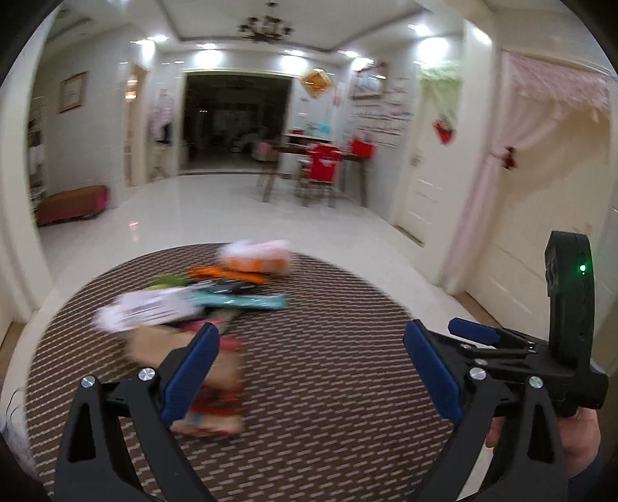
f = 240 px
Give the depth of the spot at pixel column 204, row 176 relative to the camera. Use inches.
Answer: 153.7
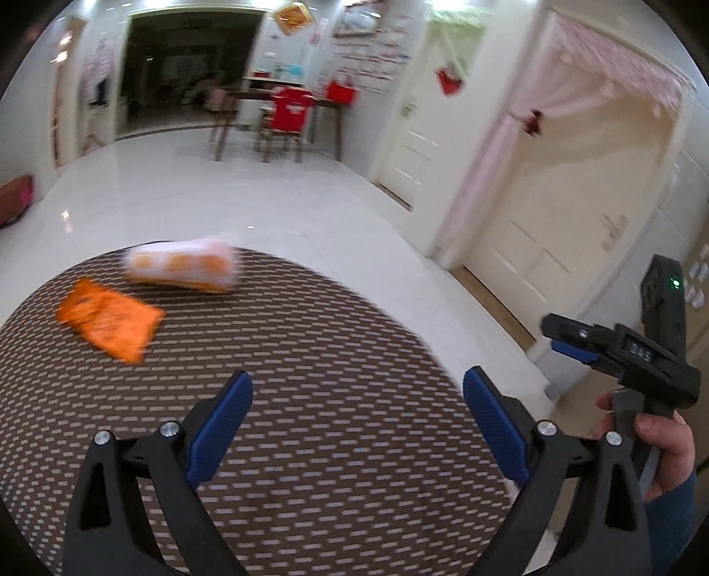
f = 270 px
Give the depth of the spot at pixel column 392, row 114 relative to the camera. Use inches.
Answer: 88.4
